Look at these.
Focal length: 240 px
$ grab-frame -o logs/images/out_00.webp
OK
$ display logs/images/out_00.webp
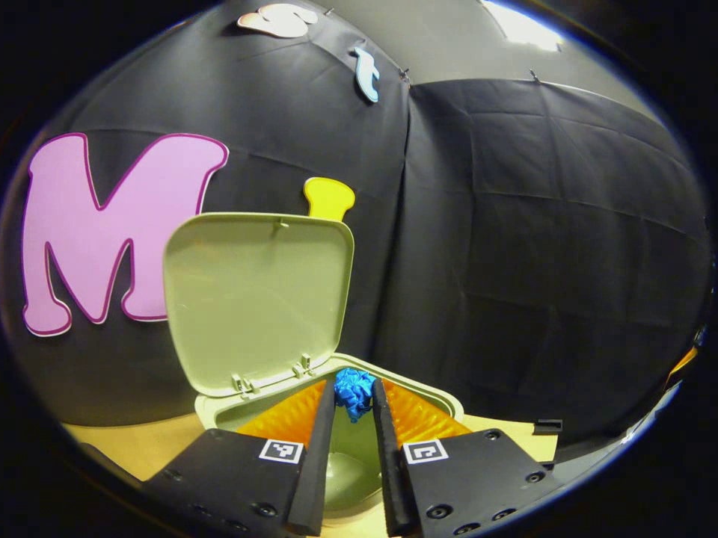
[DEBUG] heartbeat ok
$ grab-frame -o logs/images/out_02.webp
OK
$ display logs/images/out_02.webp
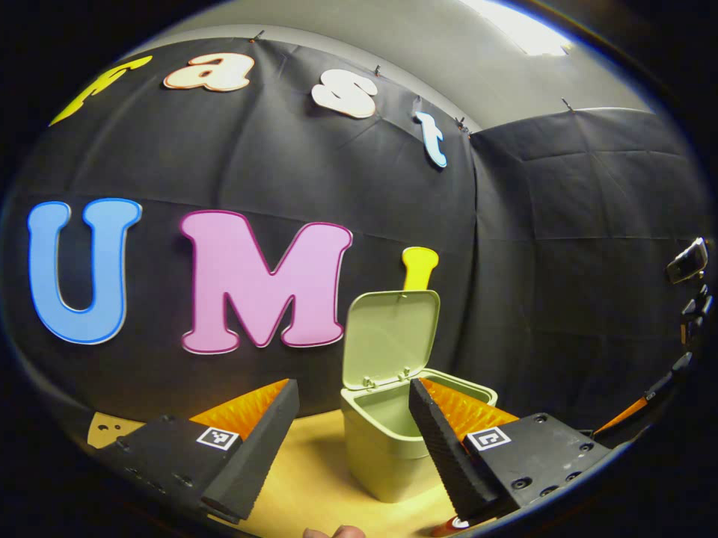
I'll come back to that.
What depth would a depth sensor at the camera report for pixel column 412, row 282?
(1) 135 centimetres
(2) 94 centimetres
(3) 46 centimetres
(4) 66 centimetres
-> (4)
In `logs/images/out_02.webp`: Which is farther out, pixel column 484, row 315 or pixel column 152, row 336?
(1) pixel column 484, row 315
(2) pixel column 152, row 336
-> (1)
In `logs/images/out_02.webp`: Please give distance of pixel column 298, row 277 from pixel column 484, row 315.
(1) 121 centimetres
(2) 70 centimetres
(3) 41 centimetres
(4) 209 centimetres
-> (2)
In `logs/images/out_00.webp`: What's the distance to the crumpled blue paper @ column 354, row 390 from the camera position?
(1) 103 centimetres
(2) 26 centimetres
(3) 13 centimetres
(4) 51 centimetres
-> (3)
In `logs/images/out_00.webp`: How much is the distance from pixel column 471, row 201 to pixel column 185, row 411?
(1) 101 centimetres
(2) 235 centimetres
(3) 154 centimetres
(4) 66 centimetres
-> (1)
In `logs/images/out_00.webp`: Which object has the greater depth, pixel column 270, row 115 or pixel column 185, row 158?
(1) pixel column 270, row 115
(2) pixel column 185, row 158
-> (1)
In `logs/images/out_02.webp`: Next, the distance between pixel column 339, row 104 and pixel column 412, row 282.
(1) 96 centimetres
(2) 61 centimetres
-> (2)
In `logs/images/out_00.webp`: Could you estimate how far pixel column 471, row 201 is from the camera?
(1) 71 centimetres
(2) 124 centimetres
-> (1)
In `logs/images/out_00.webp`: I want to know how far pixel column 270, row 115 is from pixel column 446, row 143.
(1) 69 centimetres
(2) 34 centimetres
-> (1)
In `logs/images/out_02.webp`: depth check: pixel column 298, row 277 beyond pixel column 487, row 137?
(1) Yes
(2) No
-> (2)
